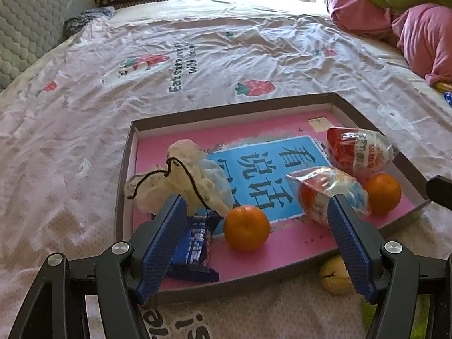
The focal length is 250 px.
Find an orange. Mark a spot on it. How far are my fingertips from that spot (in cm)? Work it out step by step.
Where the fingertips would meet: at (259, 197), depth ≈ 13.1 cm
Orange: at (246, 227), depth ≈ 18.3 cm
Forward = object depth - fingertip depth = 18.3 - 13.1 = 5.2 cm
Right of the fingertips ≈ -1.0 cm
Down from the fingertips ≈ 3.9 cm
Straight-line distance = √(forward² + right² + down²) = √(5.2² + (-1.0)² + 3.9²) = 6.6 cm
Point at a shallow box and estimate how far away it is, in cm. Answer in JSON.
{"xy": [224, 109], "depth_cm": 33.1}
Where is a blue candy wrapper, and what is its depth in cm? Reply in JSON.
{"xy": [194, 249], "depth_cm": 16.6}
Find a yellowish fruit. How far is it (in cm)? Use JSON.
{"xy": [333, 275], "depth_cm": 15.6}
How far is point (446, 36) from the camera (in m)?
0.480
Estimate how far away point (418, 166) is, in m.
0.283
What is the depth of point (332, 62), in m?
0.545
